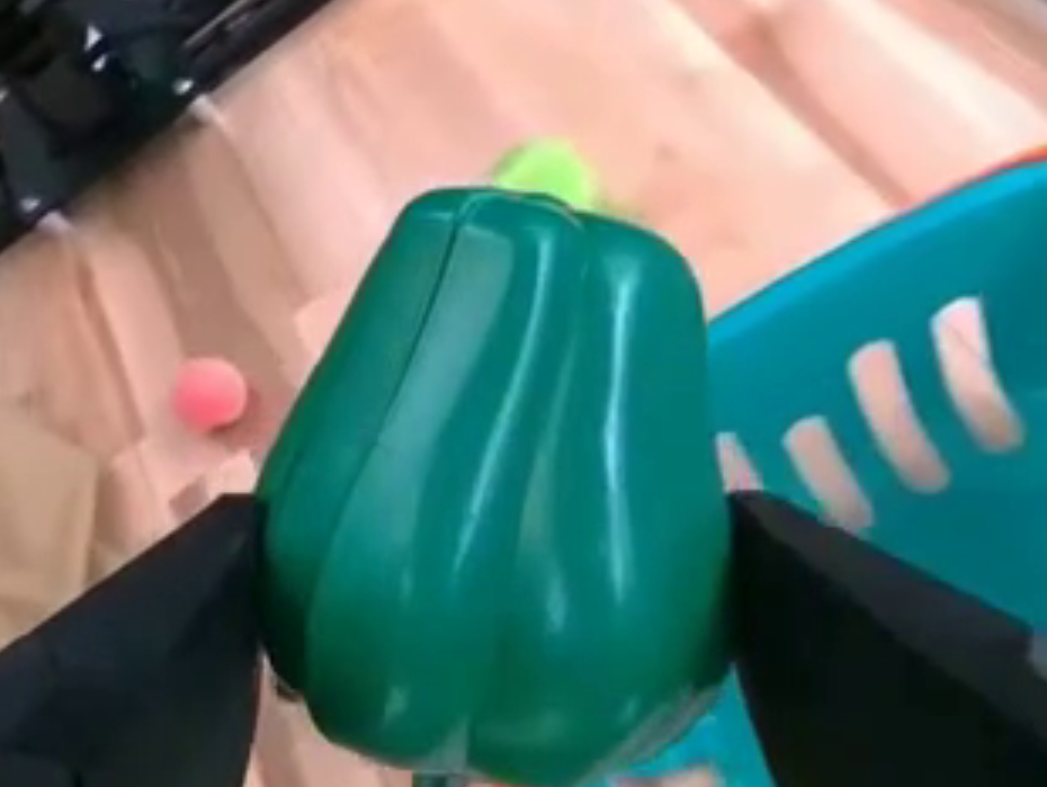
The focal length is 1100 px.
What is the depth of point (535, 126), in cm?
49.5
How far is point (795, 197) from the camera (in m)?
0.421
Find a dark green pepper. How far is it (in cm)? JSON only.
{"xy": [484, 488], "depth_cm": 9.3}
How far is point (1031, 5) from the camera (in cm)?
41.3
